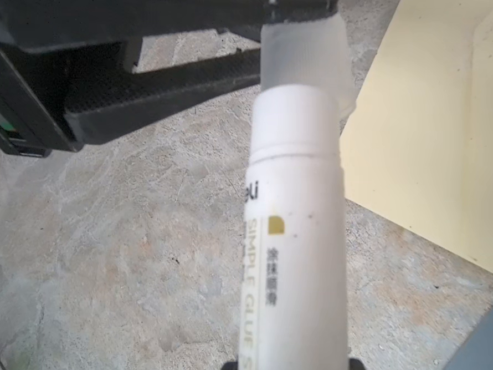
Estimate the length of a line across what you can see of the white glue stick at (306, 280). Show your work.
Actual span ~ 2.2 cm
Edges: (242, 280), (345, 280)
Span in the image = 345 - 242 = 103 px
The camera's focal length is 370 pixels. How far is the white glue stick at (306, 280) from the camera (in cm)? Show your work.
Distance from the camera = focal length * actual span / span in the image = 370 * 2.2 / 103 = 7.9 cm
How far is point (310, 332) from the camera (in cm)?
7.4
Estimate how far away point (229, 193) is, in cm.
27.9
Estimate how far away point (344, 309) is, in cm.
8.1
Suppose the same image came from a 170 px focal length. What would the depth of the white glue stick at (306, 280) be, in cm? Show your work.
Distance from the camera = focal length * actual span / span in the image = 170 * 2.2 / 103 = 3.6 cm
